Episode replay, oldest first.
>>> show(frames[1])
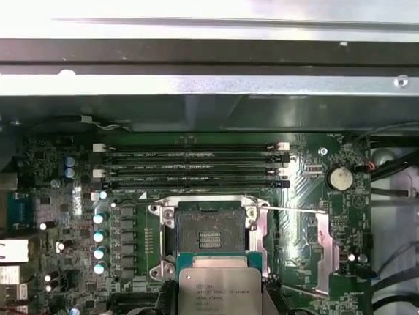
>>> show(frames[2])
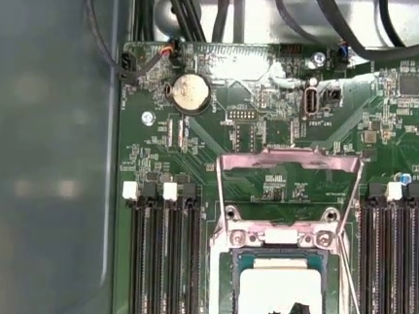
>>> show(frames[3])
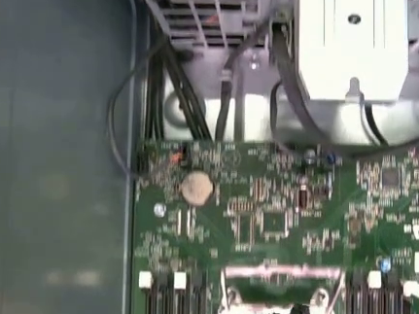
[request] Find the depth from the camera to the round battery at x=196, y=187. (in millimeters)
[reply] 240 millimeters
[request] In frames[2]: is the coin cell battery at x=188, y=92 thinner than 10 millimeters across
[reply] No
